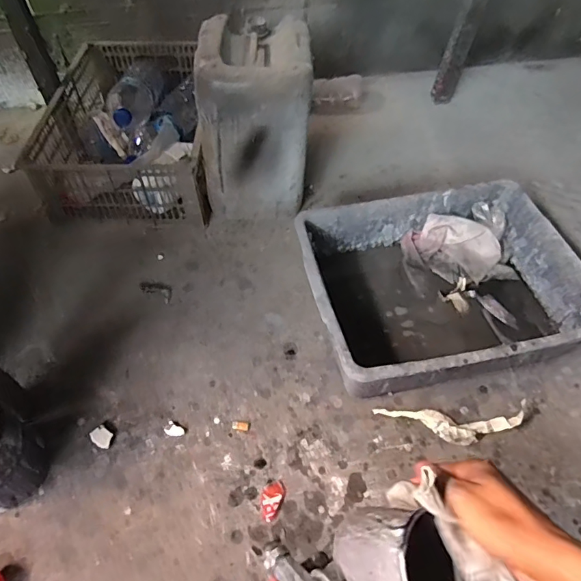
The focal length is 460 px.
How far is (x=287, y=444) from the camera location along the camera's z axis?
25.55 inches

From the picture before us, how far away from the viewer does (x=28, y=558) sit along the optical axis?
554 millimetres

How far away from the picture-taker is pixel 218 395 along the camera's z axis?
2.262 feet

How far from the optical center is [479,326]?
0.735 m

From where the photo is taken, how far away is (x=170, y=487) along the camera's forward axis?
61.0 cm

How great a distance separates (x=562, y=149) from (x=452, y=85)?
29.2 centimetres

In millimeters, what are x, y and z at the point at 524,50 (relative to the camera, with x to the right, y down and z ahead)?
(628, -644, 1280)

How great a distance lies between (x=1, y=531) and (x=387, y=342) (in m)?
0.594

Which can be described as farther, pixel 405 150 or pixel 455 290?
pixel 405 150

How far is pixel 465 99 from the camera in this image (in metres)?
1.165

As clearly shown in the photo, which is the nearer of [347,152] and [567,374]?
[567,374]

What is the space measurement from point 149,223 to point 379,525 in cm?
71.0

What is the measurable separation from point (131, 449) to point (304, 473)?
24.7cm

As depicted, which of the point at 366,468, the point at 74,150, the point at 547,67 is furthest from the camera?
the point at 547,67

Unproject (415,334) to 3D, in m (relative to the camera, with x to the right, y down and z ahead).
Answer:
(0.195, 0.069, 0.726)

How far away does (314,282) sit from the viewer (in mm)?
674

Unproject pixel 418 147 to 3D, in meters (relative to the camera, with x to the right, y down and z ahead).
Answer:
(0.280, -0.312, 1.031)

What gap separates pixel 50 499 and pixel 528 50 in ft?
4.917

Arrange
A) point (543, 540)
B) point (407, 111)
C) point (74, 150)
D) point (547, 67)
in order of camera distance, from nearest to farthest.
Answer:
point (543, 540)
point (74, 150)
point (407, 111)
point (547, 67)

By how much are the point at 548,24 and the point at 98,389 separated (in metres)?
1.358

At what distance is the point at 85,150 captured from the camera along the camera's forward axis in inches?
39.57

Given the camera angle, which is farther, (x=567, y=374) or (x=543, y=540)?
(x=567, y=374)

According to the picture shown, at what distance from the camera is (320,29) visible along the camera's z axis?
1.160m
